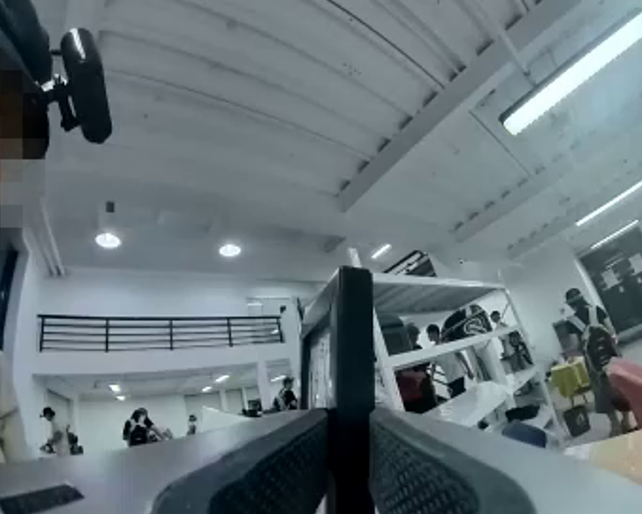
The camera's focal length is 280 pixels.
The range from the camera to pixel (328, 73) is 150 cm.
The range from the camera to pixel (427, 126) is 176 cm.
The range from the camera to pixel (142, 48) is 115 cm.
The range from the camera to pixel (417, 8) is 119 cm.
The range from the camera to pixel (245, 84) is 147 cm.
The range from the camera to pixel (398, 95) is 170 cm.
